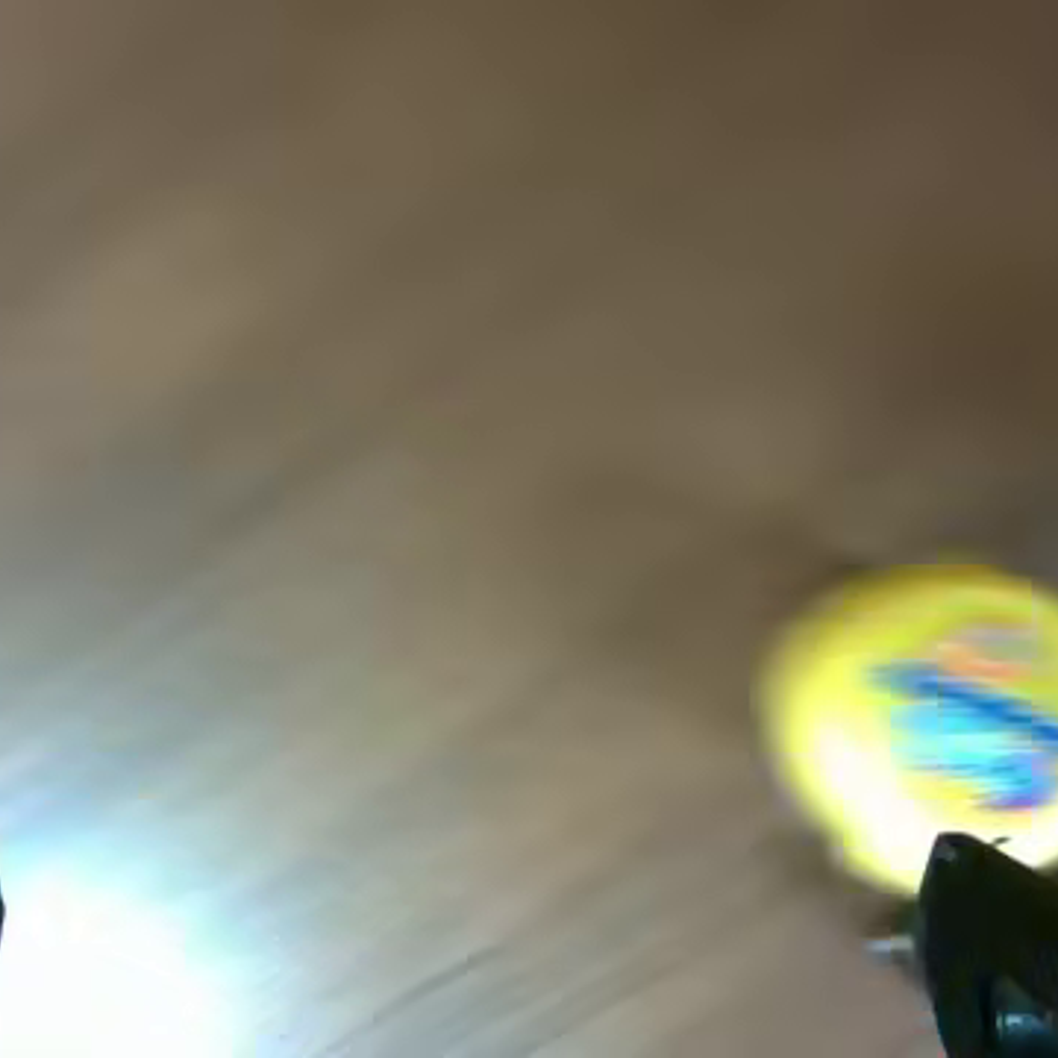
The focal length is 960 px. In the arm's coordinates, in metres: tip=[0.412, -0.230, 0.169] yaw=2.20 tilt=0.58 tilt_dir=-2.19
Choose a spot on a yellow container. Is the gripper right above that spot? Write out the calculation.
Yellow container: at (947, 695)
Spot straight below the gripper: (589, 720)
Offset right in the image ≈ 0.088 m
Offset up in the image ≈ 0.009 m
Image right, in the arm's axes = (cos(yaw), sin(yaw)) = (cos(2.20), sin(2.20)) = (-0.589, 0.808)
Image up, in the arm's axes = (-sin(yaw), cos(yaw)) = (-0.808, -0.589)
Move = offset right × image right + offset up × image up = 0.088 × (-0.589, 0.808) + 0.009 × (-0.808, -0.589) = (-0.059, 0.066) m
New position = tip + move = (0.412, -0.230) + (-0.059, 0.066) = (0.353, -0.164) m
Distance to move = √((-0.059)² + 0.066²) = 0.089 m
Lined up (within 0.02 m)? 0.089 ≥ 0.02, so no
